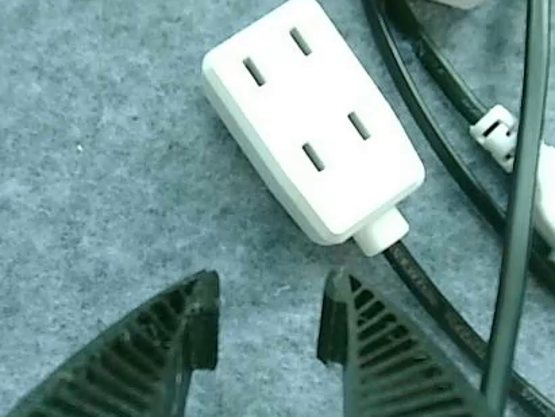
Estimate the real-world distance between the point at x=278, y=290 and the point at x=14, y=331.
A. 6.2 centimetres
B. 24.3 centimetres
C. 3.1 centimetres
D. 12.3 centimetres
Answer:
A
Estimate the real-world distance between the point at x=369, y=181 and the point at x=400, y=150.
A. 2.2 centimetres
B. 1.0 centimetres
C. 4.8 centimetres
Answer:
B
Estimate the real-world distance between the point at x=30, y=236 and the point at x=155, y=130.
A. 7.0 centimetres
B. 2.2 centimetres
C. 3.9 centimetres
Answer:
C
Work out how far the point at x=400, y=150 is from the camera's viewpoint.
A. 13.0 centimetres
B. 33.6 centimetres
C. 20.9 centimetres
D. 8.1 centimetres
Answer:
A
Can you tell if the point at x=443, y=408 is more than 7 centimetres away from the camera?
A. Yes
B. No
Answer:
A
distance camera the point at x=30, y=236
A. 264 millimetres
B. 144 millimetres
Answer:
B
